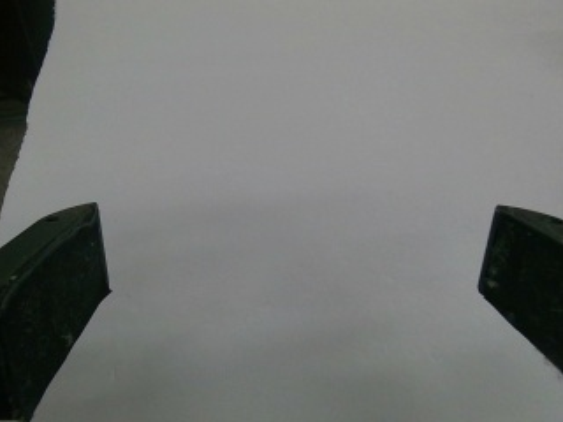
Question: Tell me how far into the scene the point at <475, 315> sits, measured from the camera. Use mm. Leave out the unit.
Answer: 147

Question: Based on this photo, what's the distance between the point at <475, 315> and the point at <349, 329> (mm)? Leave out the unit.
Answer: 48

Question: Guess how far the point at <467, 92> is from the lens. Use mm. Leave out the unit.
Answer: 236

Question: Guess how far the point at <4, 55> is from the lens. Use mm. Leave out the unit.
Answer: 983

